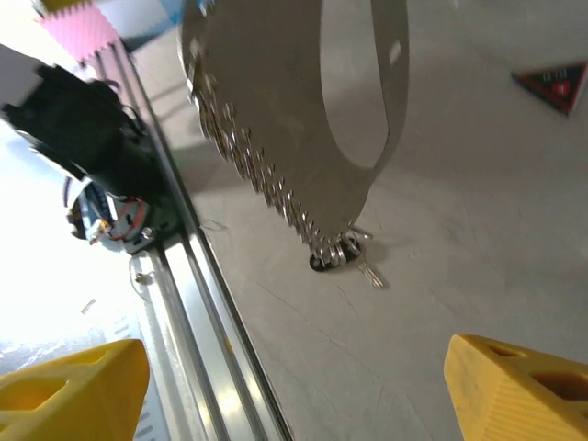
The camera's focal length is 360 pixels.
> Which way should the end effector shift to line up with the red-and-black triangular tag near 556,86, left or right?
right
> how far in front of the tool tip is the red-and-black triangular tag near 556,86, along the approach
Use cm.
28.8
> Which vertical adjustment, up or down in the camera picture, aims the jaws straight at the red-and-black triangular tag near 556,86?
up
